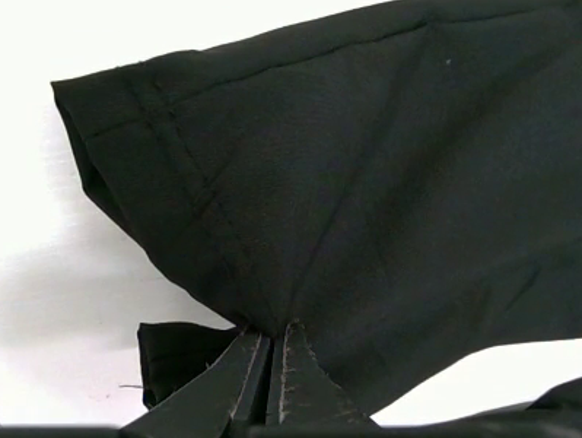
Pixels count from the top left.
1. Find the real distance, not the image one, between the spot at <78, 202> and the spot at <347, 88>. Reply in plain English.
That's roughly 103 millimeters.
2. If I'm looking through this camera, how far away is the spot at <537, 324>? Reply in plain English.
Its depth is about 248 millimeters.
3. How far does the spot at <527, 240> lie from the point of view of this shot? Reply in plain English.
It's roughly 220 millimeters from the lens.
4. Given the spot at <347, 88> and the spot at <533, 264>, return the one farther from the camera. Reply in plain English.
That's the spot at <533, 264>.
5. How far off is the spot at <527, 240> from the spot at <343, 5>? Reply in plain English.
The distance is about 110 millimeters.
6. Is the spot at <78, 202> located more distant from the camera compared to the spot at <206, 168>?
Yes
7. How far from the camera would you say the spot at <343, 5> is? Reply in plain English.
Approximately 201 millimeters.
